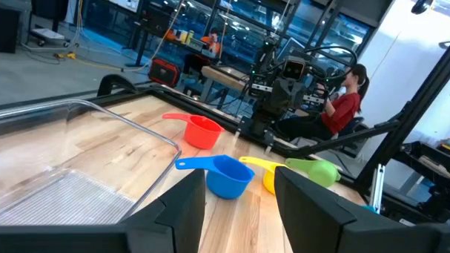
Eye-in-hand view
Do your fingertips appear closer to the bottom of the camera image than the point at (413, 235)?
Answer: No.
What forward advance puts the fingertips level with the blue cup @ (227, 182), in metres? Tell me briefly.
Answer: 0.260 meters in the pointing direction.
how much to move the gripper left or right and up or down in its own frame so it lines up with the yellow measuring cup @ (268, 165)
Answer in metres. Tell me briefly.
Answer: The gripper should go 0.098 meters right and 0.178 meters down.
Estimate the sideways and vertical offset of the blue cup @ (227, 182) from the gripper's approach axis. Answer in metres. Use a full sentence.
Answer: It's 0.006 meters right and 0.157 meters down in the gripper's frame.
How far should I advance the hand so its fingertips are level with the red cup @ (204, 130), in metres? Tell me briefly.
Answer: Close to 0.418 meters.
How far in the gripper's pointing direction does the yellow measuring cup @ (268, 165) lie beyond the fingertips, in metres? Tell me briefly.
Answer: Approximately 0.361 meters.
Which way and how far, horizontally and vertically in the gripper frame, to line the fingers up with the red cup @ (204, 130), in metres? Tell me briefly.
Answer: It's 0.041 meters left and 0.118 meters down.
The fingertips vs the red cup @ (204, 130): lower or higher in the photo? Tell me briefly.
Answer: In the photo, the fingertips appear lower than the red cup @ (204, 130).
